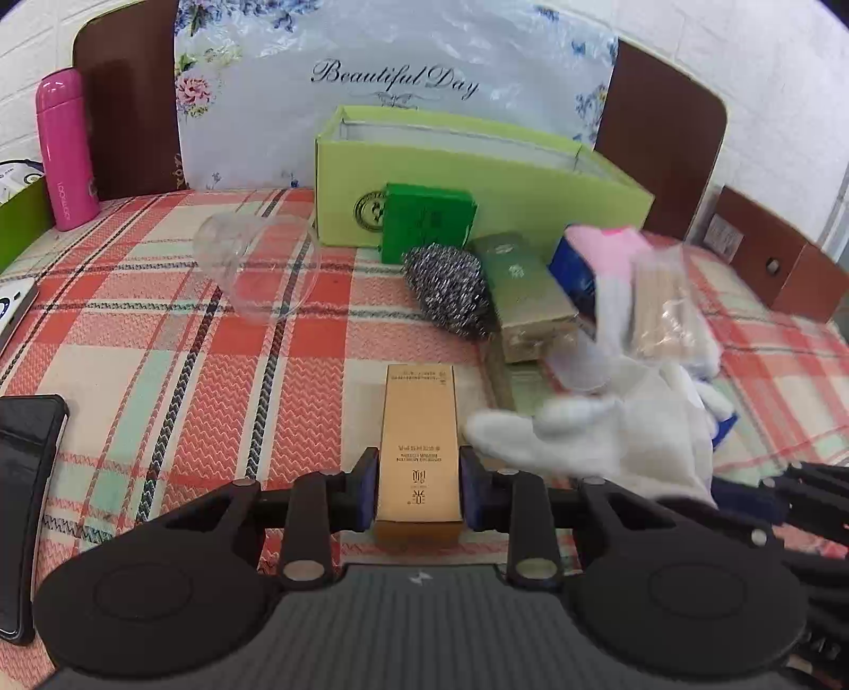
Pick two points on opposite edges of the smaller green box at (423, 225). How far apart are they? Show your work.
Real size: about 6.3 cm
Endpoints: (383, 223), (470, 228)
Apparent size = sqrt((470 - 383)^2 + (228 - 223)^2) = 87 px
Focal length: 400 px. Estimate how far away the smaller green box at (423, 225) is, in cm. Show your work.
Depth = focal length * real size / apparent size = 400 * 6.3 / 87 = 29.0 cm
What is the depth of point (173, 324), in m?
0.22
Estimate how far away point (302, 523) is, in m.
0.07
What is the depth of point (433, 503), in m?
0.12
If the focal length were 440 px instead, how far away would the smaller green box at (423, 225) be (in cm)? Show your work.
Depth = focal length * real size / apparent size = 440 * 6.3 / 87 = 31.9 cm
